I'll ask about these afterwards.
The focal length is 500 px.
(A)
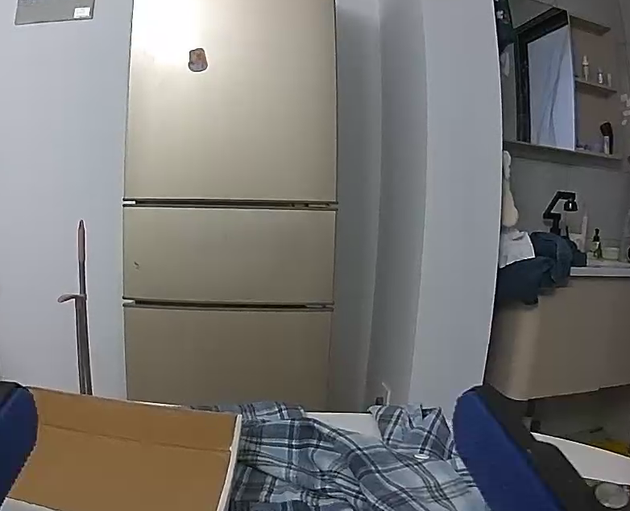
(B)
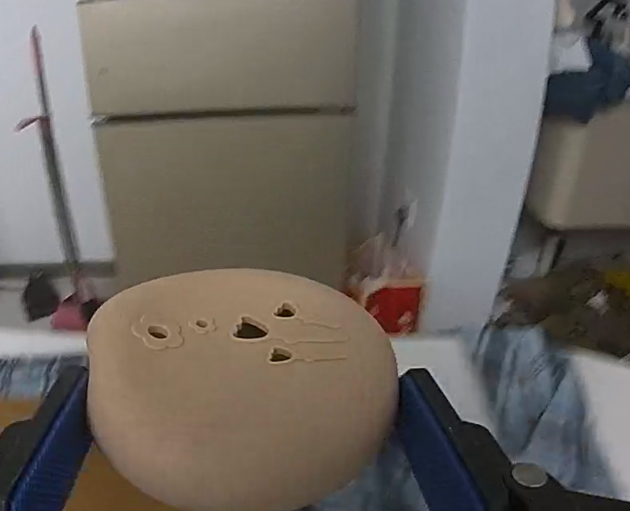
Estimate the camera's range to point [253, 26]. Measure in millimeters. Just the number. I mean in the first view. 1130
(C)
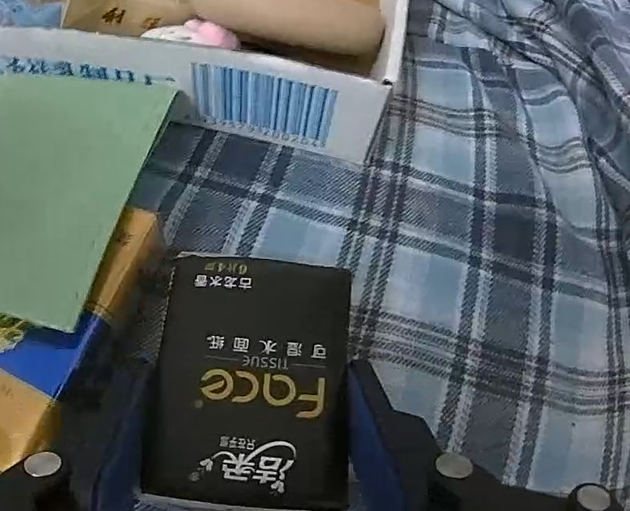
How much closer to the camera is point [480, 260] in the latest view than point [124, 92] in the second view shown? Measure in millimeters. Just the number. 691
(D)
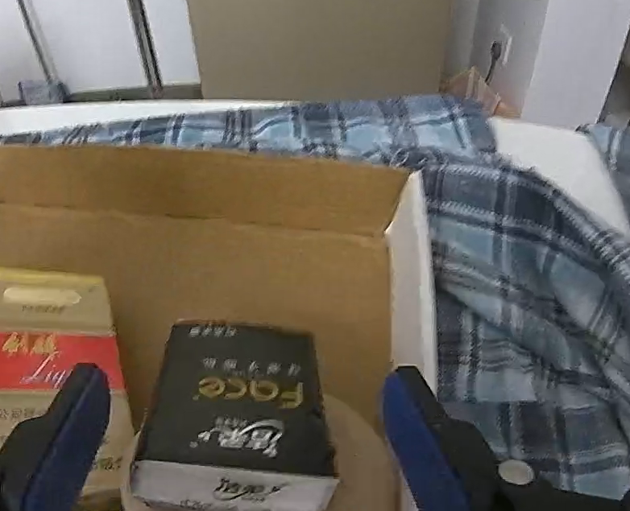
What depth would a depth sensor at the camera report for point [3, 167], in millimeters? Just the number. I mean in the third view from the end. 1361
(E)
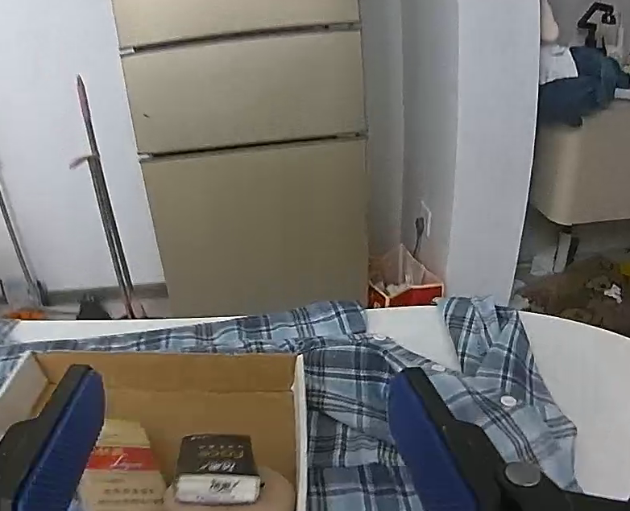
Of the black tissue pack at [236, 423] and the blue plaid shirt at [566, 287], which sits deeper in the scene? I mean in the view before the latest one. blue plaid shirt
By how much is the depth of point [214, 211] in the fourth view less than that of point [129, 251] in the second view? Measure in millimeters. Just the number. 811
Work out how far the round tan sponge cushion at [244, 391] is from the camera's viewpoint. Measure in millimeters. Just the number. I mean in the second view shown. 106
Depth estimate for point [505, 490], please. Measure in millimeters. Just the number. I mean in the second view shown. 73
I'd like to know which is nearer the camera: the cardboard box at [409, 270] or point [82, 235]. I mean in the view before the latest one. cardboard box at [409, 270]
